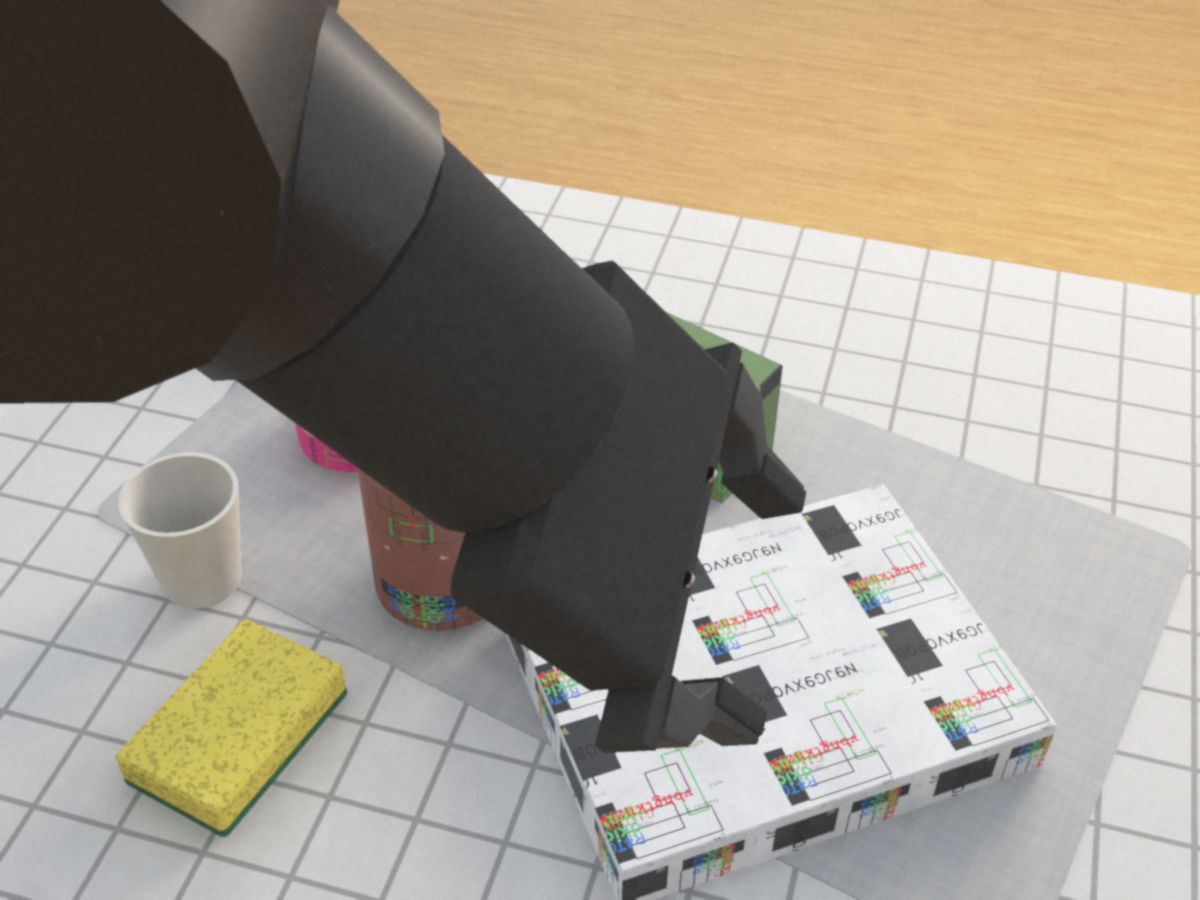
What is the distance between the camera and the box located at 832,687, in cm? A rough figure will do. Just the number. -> 83
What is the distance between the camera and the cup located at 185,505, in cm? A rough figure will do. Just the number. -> 93
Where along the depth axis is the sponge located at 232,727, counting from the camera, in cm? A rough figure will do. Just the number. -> 82
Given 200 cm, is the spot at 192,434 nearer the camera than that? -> yes
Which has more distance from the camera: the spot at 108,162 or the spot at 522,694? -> spot at 522,694
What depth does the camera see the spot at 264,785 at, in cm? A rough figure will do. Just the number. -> 82
